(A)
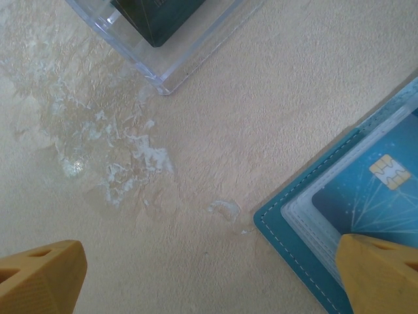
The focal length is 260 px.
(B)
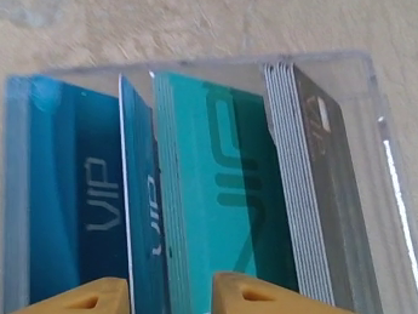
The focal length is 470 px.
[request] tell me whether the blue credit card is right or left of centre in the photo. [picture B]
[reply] Left.
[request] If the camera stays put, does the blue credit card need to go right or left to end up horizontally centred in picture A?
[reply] Left.
